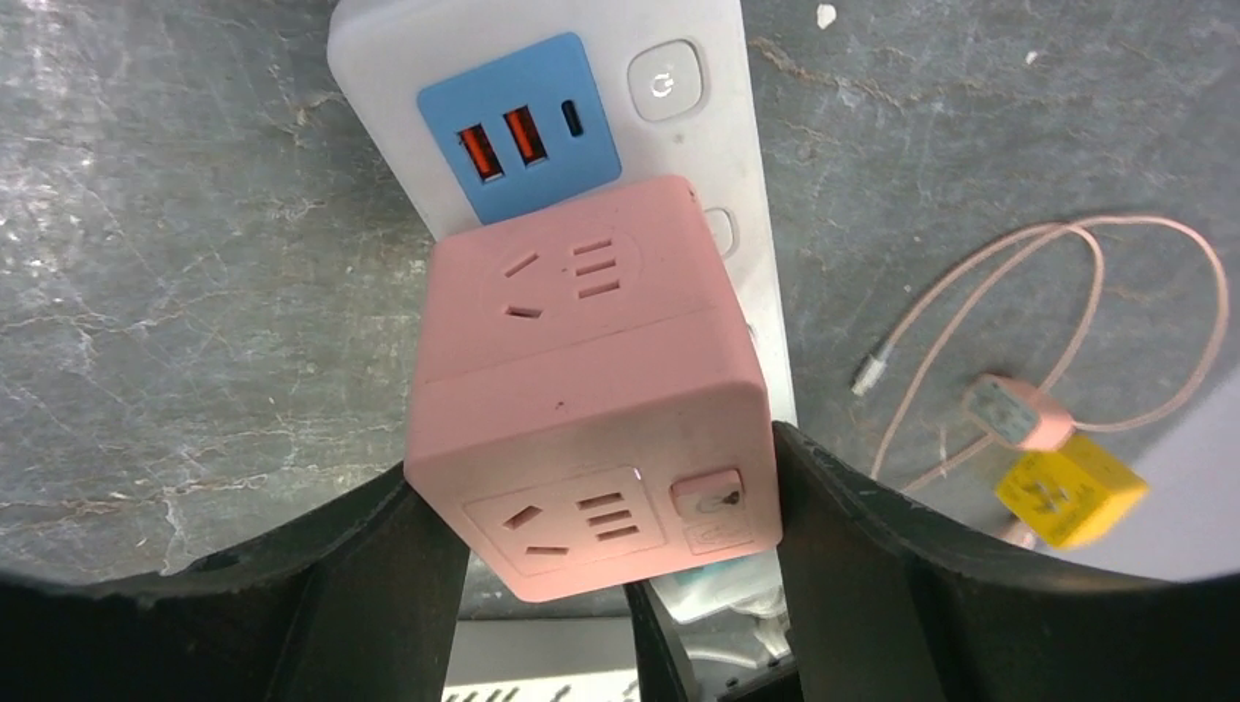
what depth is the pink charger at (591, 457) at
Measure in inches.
4.1 inches.

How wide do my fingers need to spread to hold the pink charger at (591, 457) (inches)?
2.3 inches.

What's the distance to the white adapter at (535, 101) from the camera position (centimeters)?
12.6 centimeters.

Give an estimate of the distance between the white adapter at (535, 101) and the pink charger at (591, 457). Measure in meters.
0.072 meters.

